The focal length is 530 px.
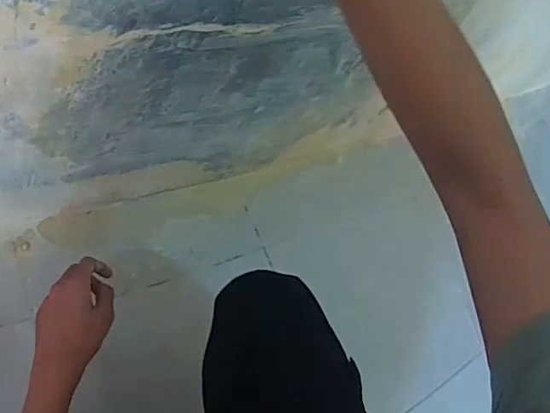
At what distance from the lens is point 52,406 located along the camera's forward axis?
0.428 metres

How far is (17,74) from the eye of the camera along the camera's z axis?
0.431 m

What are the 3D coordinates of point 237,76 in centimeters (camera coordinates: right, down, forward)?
(-4.3, -15.6, 62.2)

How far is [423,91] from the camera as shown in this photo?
30.6cm

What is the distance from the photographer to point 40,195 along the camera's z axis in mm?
682

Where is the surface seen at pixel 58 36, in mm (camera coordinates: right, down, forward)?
(-186, -148, 411)

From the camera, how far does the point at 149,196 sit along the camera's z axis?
85.9 centimetres

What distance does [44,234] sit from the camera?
0.756 meters

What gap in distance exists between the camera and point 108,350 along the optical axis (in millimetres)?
736

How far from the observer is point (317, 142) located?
3.147ft

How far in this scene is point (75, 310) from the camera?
1.608ft
